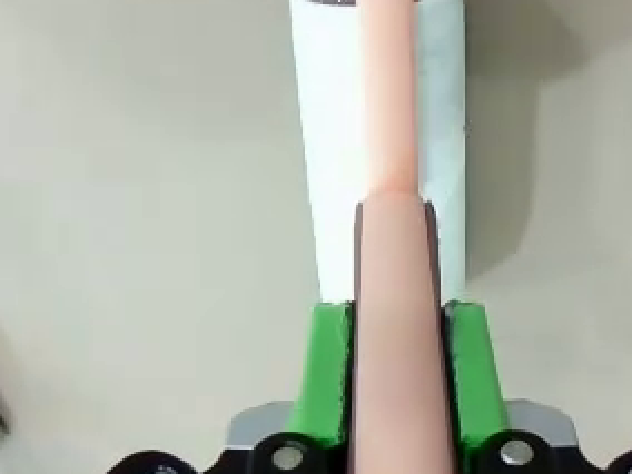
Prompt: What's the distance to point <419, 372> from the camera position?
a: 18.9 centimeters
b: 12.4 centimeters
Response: b

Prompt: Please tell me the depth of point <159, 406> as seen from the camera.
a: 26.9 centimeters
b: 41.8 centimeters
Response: b

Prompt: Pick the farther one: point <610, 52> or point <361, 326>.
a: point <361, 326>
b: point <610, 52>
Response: b

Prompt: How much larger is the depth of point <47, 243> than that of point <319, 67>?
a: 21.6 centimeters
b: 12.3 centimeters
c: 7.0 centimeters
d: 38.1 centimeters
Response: a

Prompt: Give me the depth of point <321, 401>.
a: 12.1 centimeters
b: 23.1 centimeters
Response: a

